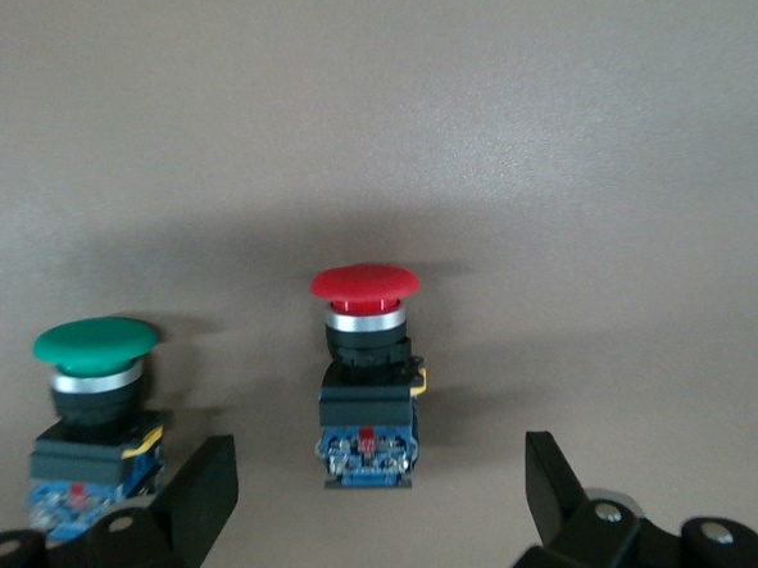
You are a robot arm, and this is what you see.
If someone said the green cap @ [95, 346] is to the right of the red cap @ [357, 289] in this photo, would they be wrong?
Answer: yes
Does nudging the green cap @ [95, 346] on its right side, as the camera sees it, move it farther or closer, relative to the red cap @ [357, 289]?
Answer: farther
